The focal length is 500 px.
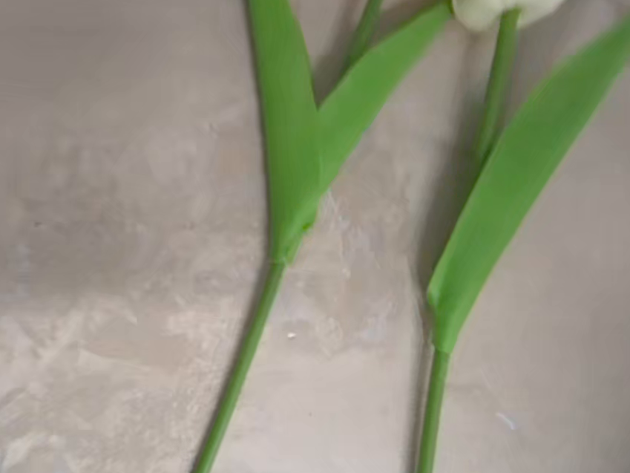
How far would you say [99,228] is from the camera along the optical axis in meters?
0.167

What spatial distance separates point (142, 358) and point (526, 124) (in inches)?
5.85

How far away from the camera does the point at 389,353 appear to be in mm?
196

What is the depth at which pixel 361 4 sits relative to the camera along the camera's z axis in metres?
0.204

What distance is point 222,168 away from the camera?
0.182 m

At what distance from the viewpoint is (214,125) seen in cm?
18.3

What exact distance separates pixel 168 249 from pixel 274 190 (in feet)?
0.139

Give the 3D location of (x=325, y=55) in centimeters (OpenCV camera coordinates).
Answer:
(0.1, -6.2, 19.8)

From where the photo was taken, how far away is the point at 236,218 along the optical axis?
0.183m

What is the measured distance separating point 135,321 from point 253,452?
62mm

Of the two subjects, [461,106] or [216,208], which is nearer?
[216,208]

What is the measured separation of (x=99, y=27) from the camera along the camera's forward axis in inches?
6.77

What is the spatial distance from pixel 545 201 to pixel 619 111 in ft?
0.133

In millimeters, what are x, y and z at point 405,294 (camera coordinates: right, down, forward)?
(29, 20, 200)

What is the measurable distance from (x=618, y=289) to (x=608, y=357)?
2.3cm

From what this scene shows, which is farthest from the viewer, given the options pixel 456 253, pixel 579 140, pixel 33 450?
pixel 579 140

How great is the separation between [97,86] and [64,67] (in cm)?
1.4

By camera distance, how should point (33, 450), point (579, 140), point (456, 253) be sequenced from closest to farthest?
point (33, 450), point (456, 253), point (579, 140)

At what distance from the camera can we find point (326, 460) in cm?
18.6

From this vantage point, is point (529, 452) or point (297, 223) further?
point (529, 452)

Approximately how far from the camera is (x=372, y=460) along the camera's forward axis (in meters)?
0.192

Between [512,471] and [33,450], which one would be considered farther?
[512,471]

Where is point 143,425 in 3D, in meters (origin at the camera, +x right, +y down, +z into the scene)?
(-0.060, 0.063, 0.166)
